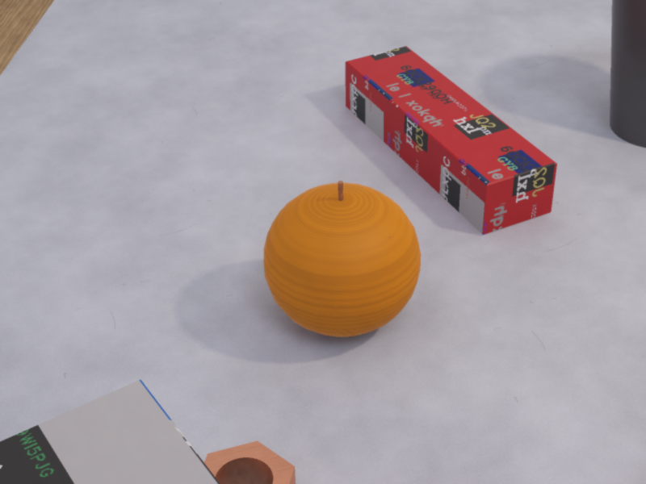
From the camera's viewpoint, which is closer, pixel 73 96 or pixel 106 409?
pixel 106 409

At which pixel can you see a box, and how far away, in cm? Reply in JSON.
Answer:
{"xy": [450, 139], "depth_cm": 63.2}

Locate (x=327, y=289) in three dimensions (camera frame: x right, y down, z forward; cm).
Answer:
(0.2, 2.3, 50.4)

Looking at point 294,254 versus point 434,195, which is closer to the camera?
point 294,254

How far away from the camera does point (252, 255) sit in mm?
605

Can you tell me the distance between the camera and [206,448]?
19.22 inches

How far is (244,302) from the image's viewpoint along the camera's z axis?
1.874 ft

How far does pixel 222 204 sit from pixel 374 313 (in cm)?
16.8

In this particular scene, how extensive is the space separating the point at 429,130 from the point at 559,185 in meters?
0.09

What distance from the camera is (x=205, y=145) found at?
70.2 cm

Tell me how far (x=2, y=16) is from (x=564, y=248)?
246.1 cm

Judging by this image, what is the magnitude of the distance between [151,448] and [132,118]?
1.571 ft

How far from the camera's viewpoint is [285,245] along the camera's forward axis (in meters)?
0.51

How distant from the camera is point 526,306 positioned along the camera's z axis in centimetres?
56.3

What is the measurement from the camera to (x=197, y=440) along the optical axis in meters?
0.49

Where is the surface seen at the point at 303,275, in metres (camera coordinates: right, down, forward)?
(-0.009, 0.016, 0.506)

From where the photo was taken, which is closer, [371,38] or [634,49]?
[634,49]

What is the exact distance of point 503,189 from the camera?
601mm
